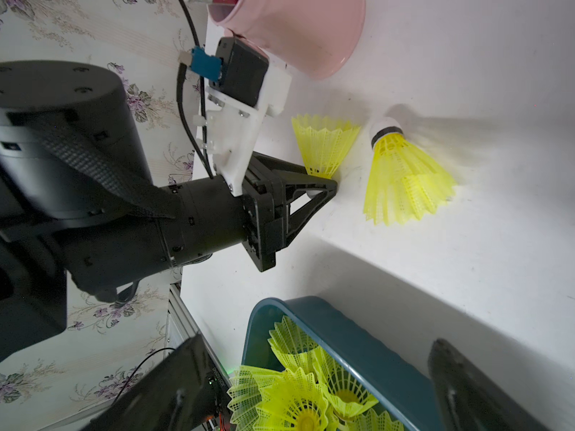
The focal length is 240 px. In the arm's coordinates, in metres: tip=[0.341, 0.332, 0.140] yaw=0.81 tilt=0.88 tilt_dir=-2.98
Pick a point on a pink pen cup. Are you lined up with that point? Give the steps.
Pink pen cup: at (309, 32)
Spot straight below the gripper: (426, 288)
Error right in the image ≈ -0.076 m
Error up in the image ≈ 0.199 m
Image right, in the arm's axes = (cos(yaw), sin(yaw)) = (cos(0.81), sin(0.81)) = (0.689, 0.724)
Image up, in the arm's axes = (-sin(yaw), cos(yaw)) = (-0.724, 0.689)
Move = error right × image right + error up × image up = -0.076 × (0.689, 0.724) + 0.199 × (-0.724, 0.689) = (-0.196, 0.082) m
Target = tip + move = (0.341, 0.332) + (-0.196, 0.082) = (0.145, 0.414) m
Distance to move = √((-0.196)² + 0.082²) = 0.212 m
Lined up (within 0.02 m)? 0.212 ≥ 0.02, so no
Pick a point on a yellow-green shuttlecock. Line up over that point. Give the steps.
Yellow-green shuttlecock: at (409, 184)
Spot straight below the gripper: (426, 288)
Error right in the image ≈ -0.009 m
Error up in the image ≈ 0.074 m
Image right, in the arm's axes = (cos(yaw), sin(yaw)) = (cos(0.81), sin(0.81)) = (0.689, 0.724)
Image up, in the arm's axes = (-sin(yaw), cos(yaw)) = (-0.724, 0.689)
Move = error right × image right + error up × image up = -0.009 × (0.689, 0.724) + 0.074 × (-0.724, 0.689) = (-0.060, 0.044) m
Target = tip + move = (0.341, 0.332) + (-0.060, 0.044) = (0.281, 0.376) m
Distance to move = √((-0.060)² + 0.044²) = 0.074 m
Lined up already (within 0.02 m)? 0.074 ≥ 0.02, so no
